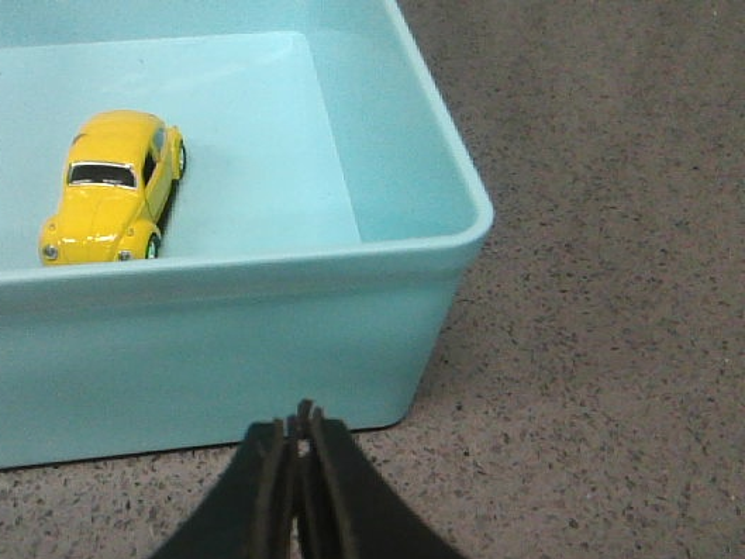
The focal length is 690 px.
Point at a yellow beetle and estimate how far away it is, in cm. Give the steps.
Position in the image: (127, 158)
Edge pixels: (63, 178), (162, 210)
Span in the image = √((162 − 63)² + (210 − 178)²) = 104 px
True span ≈ 4.4 cm
Distance from the camera = focal length × true span / span in the image = 690 × 4.4 / 104 = 29.2 cm
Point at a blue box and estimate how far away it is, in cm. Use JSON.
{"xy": [330, 221], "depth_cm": 33.1}
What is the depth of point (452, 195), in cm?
19.8
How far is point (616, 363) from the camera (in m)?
0.28
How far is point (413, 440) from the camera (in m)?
0.25
